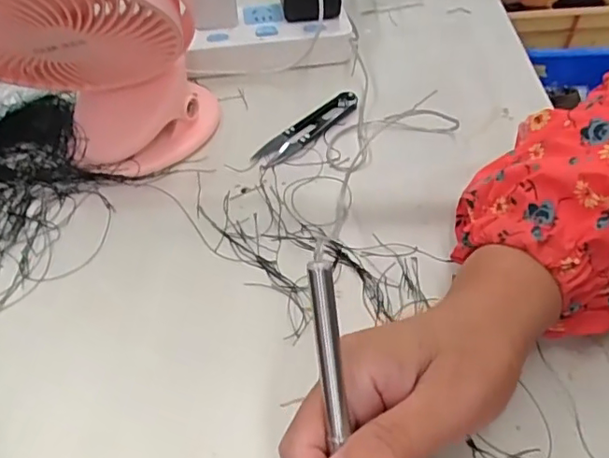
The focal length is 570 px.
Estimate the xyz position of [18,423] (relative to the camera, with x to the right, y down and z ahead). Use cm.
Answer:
(-14.5, 9.9, 29.4)

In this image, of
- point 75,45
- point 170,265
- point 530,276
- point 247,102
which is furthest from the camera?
point 247,102

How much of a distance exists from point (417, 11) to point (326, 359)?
1.410 feet

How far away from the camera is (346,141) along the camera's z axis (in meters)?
0.418

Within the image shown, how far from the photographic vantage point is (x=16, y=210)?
0.365m

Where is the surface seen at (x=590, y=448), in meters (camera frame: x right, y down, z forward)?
(0.141, 0.108, 0.281)

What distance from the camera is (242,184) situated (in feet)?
1.245

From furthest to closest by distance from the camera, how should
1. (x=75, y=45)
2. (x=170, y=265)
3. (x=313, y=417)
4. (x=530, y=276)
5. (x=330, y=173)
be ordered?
(x=330, y=173), (x=170, y=265), (x=75, y=45), (x=530, y=276), (x=313, y=417)

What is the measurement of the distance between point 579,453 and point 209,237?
9.27 inches

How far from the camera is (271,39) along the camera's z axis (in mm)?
462

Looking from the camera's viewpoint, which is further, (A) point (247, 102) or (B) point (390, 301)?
(A) point (247, 102)

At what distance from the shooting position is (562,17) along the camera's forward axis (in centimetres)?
109.3

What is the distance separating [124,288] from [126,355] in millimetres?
43

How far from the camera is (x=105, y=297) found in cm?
34.0

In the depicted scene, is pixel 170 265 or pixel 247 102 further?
pixel 247 102

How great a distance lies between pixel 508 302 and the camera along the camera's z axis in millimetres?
255

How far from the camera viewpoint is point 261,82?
464 millimetres

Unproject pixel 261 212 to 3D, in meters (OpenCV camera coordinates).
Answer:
(-0.028, -0.011, 0.366)

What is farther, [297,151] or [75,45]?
[297,151]

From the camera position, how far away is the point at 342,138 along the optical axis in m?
0.420

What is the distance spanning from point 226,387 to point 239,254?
84 millimetres

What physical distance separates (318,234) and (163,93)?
147mm

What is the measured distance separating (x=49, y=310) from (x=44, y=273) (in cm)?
2.7
